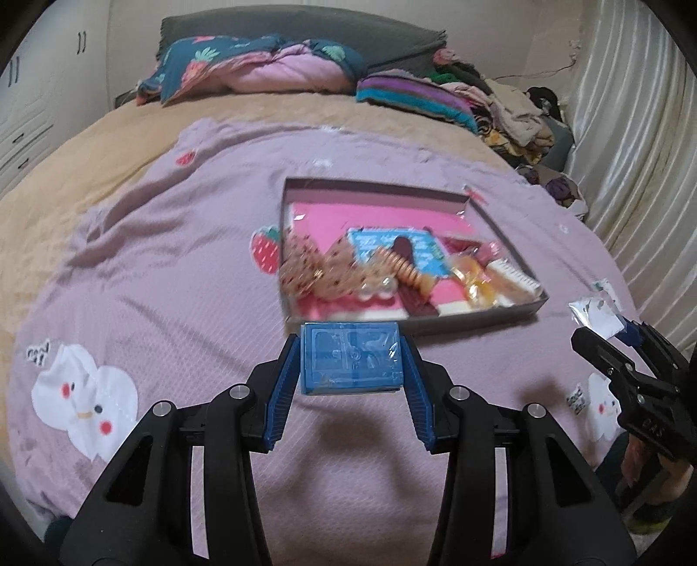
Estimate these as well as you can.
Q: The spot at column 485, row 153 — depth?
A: Roughly 82.9 cm.
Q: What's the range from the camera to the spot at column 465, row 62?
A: Roughly 139.1 cm.
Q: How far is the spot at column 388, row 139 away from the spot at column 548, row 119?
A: Roughly 179.3 cm.
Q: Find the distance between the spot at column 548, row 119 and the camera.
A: Roughly 133.5 cm.
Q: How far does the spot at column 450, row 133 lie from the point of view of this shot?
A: Roughly 89.7 cm.
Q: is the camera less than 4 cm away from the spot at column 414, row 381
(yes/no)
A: No.
